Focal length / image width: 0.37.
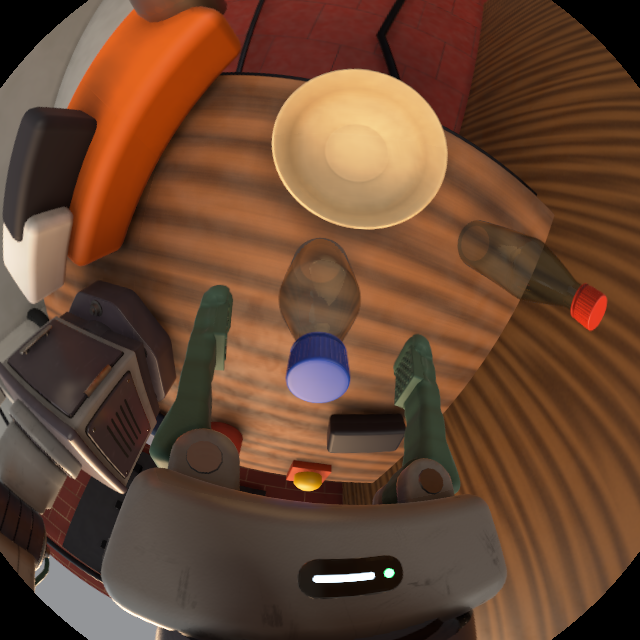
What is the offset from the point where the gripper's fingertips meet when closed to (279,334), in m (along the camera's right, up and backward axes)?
(-0.052, -0.012, -0.166)

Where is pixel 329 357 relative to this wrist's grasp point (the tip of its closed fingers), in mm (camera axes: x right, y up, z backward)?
(4, -9, 41)

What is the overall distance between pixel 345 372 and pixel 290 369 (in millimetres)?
23

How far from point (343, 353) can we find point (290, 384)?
27 millimetres

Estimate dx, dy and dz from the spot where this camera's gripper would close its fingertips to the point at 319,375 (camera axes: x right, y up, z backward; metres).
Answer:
(0.000, -0.017, 0.039)

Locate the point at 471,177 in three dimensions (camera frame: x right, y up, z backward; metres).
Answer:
(0.172, 0.162, -0.198)

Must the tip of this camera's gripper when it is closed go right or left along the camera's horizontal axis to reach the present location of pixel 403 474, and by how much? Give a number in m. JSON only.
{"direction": "right", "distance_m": 0.025}

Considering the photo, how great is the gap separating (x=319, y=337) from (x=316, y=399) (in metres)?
0.03

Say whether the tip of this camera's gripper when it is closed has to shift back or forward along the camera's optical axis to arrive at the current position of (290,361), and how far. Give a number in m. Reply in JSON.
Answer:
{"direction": "back", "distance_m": 0.035}

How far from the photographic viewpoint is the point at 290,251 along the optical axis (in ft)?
0.82

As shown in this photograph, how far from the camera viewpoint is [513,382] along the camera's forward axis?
0.40 m

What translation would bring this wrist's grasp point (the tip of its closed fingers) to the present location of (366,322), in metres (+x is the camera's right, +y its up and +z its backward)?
(0.058, 0.003, -0.156)

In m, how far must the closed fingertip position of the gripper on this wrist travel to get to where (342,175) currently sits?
0.16

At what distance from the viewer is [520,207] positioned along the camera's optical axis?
0.21 m

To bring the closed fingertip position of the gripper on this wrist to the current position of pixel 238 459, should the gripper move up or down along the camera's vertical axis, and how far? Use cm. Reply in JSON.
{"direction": "down", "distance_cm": 2.8}

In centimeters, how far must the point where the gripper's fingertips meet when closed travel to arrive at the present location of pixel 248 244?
16.1

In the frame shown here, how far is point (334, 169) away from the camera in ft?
0.66

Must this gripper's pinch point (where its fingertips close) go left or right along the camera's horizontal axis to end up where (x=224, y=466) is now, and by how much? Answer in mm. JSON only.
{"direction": "left", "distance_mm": 23}

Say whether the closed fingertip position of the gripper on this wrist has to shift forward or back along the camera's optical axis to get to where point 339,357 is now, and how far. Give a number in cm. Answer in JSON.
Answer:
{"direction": "back", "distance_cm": 3.8}

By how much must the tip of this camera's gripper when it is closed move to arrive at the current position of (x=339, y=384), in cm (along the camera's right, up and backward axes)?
(0.8, -2.1, 3.6)
